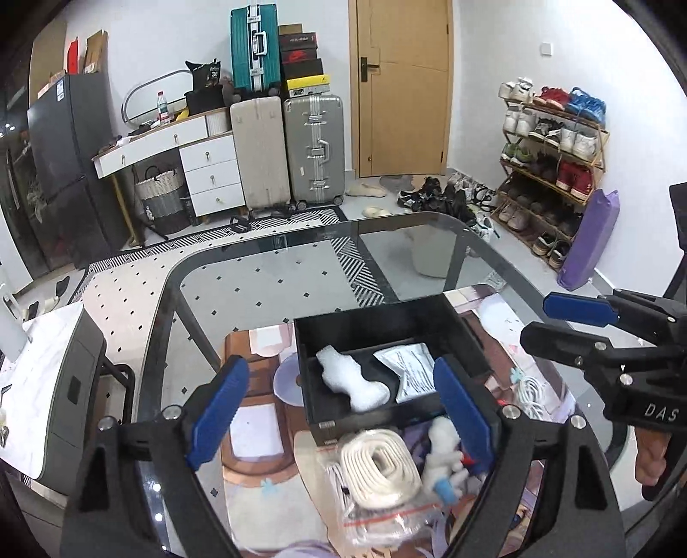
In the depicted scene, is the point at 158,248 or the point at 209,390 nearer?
the point at 209,390

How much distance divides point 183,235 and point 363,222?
4.630 ft

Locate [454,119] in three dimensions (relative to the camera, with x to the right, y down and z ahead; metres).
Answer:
(1.009, -1.493, 1.867)

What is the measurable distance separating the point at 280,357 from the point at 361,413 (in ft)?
0.519

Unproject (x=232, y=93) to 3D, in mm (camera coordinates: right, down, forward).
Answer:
(-629, -1102, 1124)

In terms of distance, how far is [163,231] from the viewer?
149.8cm

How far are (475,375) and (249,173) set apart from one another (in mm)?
1553

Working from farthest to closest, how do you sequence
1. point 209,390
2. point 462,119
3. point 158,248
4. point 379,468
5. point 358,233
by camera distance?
point 462,119 > point 158,248 > point 358,233 > point 379,468 > point 209,390

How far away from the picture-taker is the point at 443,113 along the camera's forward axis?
183.1 centimetres

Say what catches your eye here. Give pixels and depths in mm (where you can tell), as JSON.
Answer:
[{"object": "printed mat", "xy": [257, 485], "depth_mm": 192}, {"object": "glass table", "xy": [266, 278]}, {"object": "clear zip bag", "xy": [387, 524]}]

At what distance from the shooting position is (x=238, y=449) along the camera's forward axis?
221 millimetres

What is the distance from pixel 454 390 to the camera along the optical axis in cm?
8.9

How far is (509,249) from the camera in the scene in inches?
49.91

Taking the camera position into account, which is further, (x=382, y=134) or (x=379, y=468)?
(x=382, y=134)

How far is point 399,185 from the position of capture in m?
1.949

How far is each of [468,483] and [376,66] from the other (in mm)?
2266

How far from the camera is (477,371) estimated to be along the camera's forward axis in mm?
223

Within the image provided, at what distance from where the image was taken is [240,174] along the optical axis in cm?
139.1
